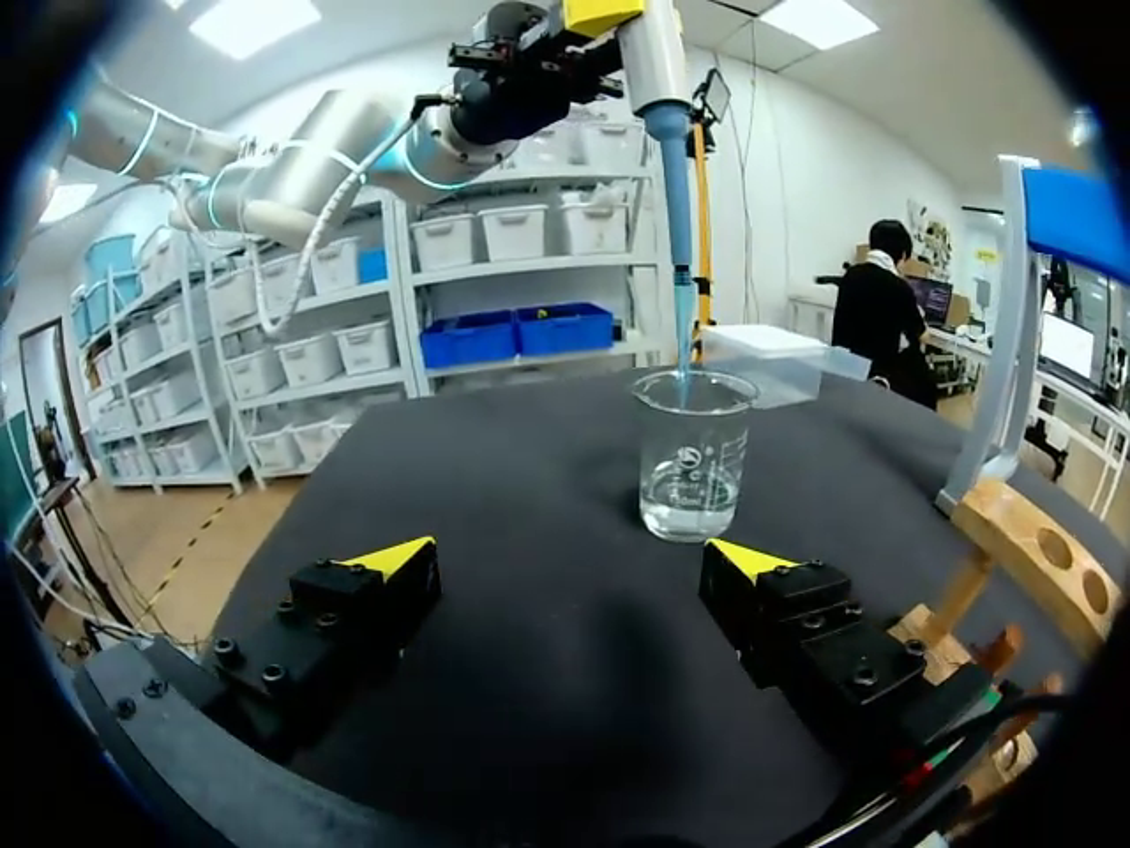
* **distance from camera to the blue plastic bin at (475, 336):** 150.2 cm
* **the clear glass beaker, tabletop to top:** 8.0 cm
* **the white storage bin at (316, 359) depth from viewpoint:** 146.3 cm
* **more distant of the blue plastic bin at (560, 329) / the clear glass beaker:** the blue plastic bin
